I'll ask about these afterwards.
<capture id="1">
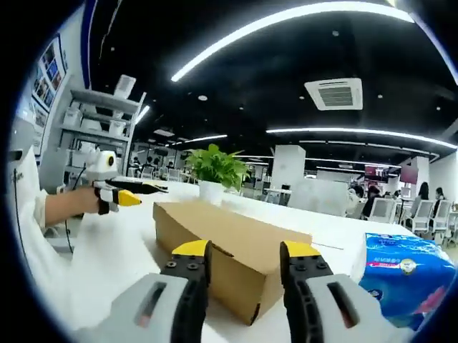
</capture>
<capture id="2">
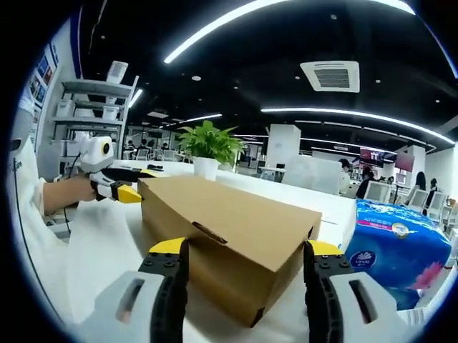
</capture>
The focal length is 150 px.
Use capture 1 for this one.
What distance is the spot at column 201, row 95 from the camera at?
Approximately 3.0 meters.
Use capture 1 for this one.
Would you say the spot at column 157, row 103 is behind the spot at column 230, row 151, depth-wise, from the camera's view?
No
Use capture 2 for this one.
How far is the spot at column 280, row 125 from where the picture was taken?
Close to 5.3 meters.
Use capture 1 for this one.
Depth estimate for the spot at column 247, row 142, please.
The camera is 5.4 meters from the spot at column 247, row 142.
